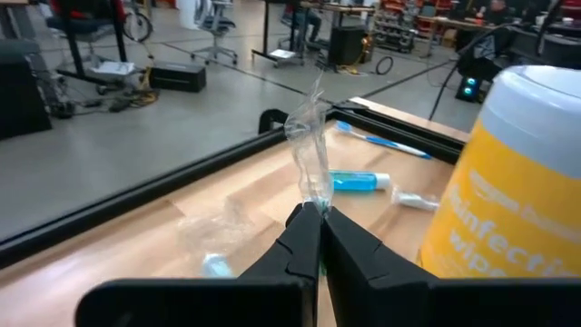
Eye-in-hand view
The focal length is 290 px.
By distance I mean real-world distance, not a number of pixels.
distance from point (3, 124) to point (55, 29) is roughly 4.5 feet
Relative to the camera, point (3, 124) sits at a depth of 6.3 feet.
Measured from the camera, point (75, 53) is 8.9 feet away.
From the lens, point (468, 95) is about 12.3 feet away.
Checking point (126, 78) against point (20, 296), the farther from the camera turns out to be point (126, 78).
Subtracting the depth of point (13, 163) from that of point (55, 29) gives 3.2 feet.
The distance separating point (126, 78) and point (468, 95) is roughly 13.2 feet.
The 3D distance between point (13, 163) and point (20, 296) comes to 7.1 feet.
